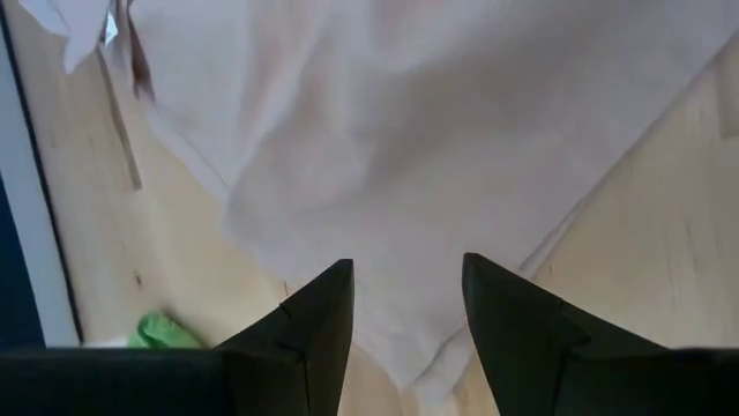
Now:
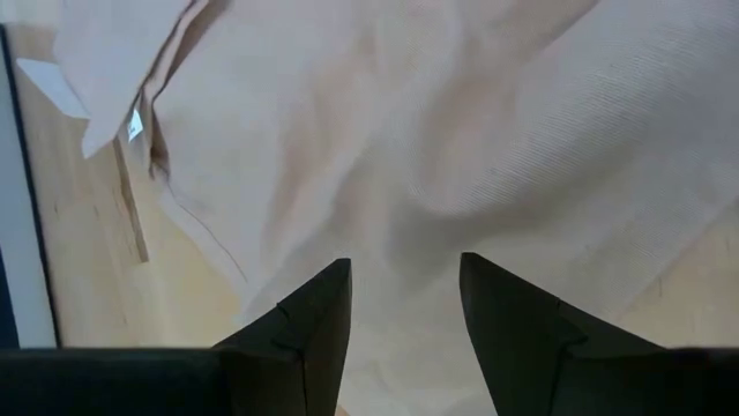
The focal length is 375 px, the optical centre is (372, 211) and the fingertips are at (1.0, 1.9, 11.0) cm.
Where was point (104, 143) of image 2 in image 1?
[83, 57]
